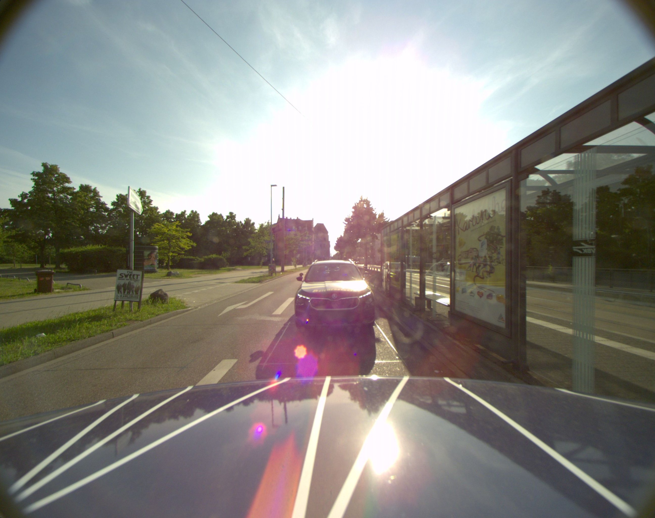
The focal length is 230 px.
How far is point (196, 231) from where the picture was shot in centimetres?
4742

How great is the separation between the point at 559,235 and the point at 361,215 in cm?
2092

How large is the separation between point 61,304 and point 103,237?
39.1 metres

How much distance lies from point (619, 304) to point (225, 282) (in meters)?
19.8

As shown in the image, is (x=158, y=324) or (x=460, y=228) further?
(x=158, y=324)

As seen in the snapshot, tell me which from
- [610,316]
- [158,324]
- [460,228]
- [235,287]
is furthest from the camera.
[235,287]

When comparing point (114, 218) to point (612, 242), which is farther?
point (114, 218)

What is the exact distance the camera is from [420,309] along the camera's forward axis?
5.32 m

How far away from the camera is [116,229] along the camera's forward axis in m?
37.1

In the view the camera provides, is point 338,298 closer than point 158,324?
Yes

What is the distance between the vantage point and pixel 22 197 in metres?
28.5

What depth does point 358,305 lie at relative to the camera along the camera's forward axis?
4.67 metres

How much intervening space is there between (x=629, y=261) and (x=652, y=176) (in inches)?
1067

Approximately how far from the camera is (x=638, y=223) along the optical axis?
17.8 meters

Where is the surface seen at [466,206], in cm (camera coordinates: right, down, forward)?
(208, -84, 349)

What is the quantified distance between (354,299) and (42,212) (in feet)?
161

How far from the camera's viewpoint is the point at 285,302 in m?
9.18

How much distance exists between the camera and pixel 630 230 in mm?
18478

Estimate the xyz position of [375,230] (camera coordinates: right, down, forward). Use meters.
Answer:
(3.37, -2.24, 16.47)

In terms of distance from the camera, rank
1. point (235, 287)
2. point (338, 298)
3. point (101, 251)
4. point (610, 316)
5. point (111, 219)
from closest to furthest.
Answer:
point (338, 298) < point (610, 316) < point (235, 287) < point (101, 251) < point (111, 219)

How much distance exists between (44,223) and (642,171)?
150 ft

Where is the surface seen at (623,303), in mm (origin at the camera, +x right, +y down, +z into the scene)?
(11127, 1569, 8691)

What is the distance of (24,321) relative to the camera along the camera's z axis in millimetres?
5885
